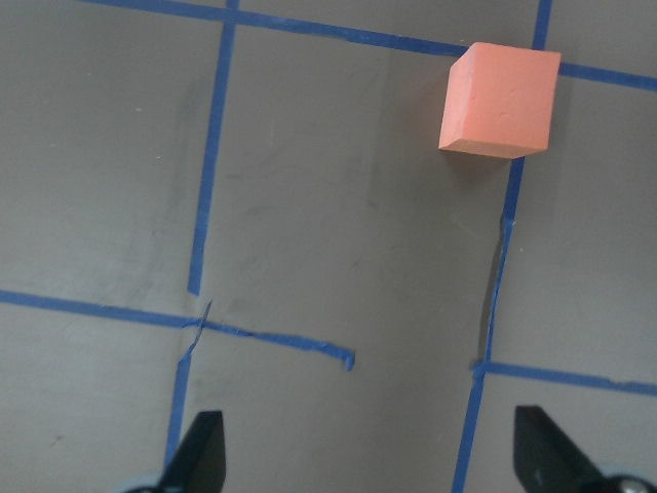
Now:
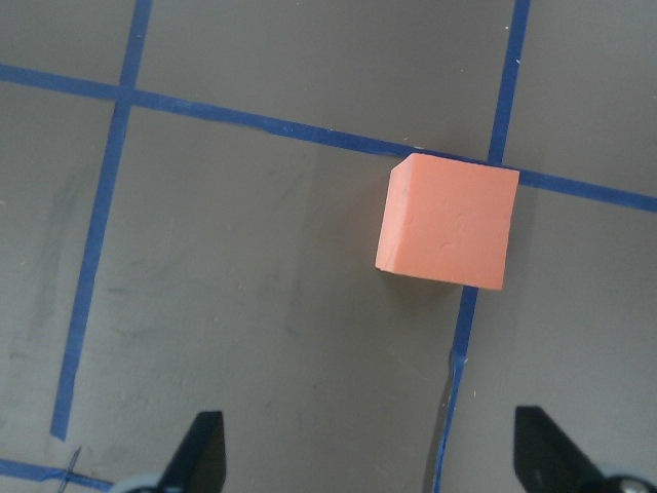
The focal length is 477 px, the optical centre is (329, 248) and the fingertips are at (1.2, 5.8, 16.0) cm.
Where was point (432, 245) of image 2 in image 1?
[491, 116]
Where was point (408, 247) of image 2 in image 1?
[472, 118]
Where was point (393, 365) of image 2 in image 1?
[454, 229]
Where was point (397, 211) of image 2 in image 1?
[460, 94]
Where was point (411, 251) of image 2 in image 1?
[474, 121]
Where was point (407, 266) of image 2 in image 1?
[472, 134]
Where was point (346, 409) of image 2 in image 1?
[417, 265]
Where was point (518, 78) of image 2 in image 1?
out of view
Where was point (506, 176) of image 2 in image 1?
[550, 57]
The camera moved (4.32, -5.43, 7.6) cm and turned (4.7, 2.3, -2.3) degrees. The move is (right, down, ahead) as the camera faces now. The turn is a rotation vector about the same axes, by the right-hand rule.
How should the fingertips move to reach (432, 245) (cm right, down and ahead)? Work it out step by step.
In image 1: (491, 116)
Lens distortion: small
With the camera's turn undone = (491, 116) rotated by (-4.7, -2.3, 2.3) degrees = (471, 165)
Parallax in y = 165 - 245 = -80 px
Pixels from centre = 165 - 248 = -83 px
Depth = (focal length * move down - pixels from centre * move ahead) / parallax = (477 * (-5.43) - (-83) * 7.6) / (-80) = (-2590.11 - (-630.8)) / (-80) = -1959.31 / (-80) = 24.5 cm
Right of the camera = (x - centre x) * depth / focal length = (432 - 329) * 24.5 / 477 = 5.3 cm
Down from the camera = (y - centre y) * depth / focal length = (245 - 248) * 24.5 / 477 = -0.2 cm
Offset = (right, down, depth) - fingertips = (5.3, -0.2, 24.5) - (1.2, 5.8, 16.0) = (4.1, -6.0, 8.5) cm
Between the fingers? no
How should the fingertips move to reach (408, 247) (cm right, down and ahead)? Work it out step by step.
In image 1: (472, 118)
Lens distortion: small
With the camera's turn undone = (472, 118) rotated by (-4.7, -2.3, 2.3) degrees = (453, 166)
Parallax in y = 166 - 247 = -81 px
Pixels from centre = 166 - 248 = -82 px
Depth = (focal length * move down - pixels from centre * move ahead) / parallax = (477 * (-5.43) - (-82) * 7.6) / (-81) = (-2590.11 - (-623.2)) / (-81) = -1966.91 / (-81) = 24.3 cm
Right of the camera = (x - centre x) * depth / focal length = (408 - 329) * 24.3 / 477 = 4.0 cm
Down from the camera = (y - centre y) * depth / focal length = (247 - 248) * 24.3 / 477 = -0.1 cm
Offset = (right, down, depth) - fingertips = (4.0, -0.1, 24.3) - (1.2, 5.8, 16.0) = (2.8, -5.9, 8.3) cm
Between the fingers? no
